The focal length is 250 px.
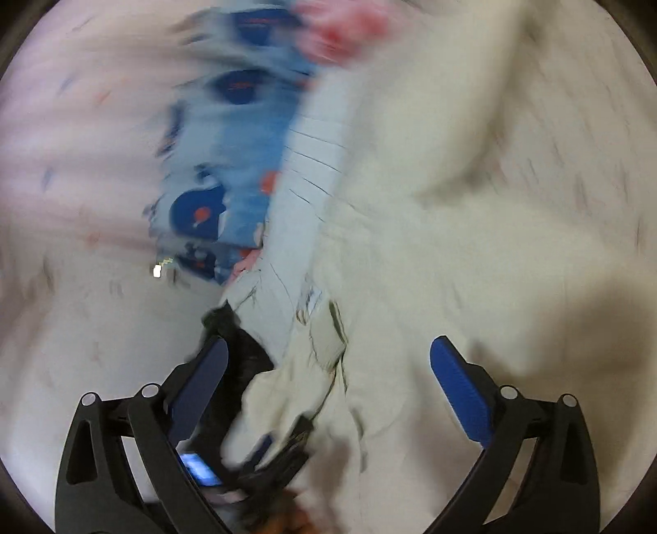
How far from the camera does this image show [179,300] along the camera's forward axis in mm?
1233

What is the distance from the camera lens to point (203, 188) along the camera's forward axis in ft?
2.825

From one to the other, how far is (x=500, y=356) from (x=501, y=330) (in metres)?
0.021

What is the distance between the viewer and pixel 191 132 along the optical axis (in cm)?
75.2

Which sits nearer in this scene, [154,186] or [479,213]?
[479,213]

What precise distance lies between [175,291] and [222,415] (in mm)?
801

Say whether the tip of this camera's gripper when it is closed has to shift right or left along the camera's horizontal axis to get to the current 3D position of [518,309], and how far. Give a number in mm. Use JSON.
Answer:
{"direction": "right", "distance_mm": 147}

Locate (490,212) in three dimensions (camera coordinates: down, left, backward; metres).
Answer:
(-0.050, -0.145, -0.190)

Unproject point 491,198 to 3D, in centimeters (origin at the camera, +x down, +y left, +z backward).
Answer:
(-6.3, -14.8, -18.9)

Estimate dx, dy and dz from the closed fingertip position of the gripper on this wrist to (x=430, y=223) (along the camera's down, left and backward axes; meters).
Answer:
(-0.086, -0.113, -0.135)

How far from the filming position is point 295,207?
69.8 centimetres

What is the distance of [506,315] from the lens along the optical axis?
0.537ft

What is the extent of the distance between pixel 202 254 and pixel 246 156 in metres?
0.486

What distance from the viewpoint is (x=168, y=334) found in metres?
1.217

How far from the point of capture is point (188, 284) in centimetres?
120.7

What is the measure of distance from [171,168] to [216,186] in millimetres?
209

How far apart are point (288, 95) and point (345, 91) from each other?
1.307ft

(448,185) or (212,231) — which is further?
(212,231)

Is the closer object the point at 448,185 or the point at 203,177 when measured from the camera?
the point at 448,185

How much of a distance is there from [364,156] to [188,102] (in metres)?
0.770

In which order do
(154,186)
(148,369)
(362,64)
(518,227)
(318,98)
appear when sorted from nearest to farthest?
1. (518,227)
2. (362,64)
3. (318,98)
4. (154,186)
5. (148,369)

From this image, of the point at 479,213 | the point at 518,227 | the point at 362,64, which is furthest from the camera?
the point at 362,64

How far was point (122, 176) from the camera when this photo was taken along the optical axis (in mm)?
732

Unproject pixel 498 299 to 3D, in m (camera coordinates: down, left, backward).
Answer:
(0.026, -0.141, -0.174)

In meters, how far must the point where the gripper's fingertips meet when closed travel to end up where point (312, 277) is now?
0.449

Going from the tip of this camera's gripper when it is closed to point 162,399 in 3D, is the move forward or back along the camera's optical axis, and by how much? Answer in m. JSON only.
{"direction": "back", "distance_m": 0.067}

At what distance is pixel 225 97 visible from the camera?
734 millimetres
